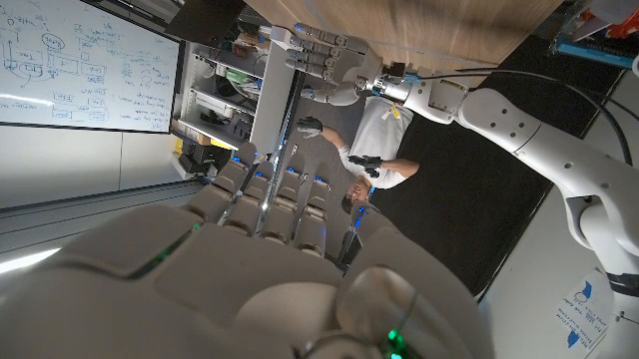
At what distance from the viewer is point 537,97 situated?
5.098 ft

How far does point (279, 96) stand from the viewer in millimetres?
2010

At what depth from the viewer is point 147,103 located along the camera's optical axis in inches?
70.63

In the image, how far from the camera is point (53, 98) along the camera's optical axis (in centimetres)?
138.3

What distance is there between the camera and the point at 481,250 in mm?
1809

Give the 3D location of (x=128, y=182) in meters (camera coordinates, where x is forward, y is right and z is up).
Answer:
(2.082, -1.757, 0.017)

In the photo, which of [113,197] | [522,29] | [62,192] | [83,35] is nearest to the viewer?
[522,29]

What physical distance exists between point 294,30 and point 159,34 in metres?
1.540

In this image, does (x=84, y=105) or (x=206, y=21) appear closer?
(x=206, y=21)

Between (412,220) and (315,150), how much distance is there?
109.7cm

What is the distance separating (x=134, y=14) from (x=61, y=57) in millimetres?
529

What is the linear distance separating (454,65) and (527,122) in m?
0.256

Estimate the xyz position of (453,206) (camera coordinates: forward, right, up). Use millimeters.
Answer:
(1833, 1149, -169)

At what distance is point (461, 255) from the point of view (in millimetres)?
1872

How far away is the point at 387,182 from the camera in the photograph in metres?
1.841

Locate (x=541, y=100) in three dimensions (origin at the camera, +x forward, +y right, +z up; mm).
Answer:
(1549, 1585, 548)

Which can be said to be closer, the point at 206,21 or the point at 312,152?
the point at 206,21

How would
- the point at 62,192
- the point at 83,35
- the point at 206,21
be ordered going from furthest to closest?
the point at 62,192 > the point at 83,35 > the point at 206,21

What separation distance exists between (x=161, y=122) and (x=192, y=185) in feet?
2.833

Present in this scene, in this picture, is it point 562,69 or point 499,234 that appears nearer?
point 562,69

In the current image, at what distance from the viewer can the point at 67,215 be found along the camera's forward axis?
166.5 cm

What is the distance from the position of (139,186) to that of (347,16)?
2.485 m

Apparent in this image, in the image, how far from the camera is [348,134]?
6.695 feet
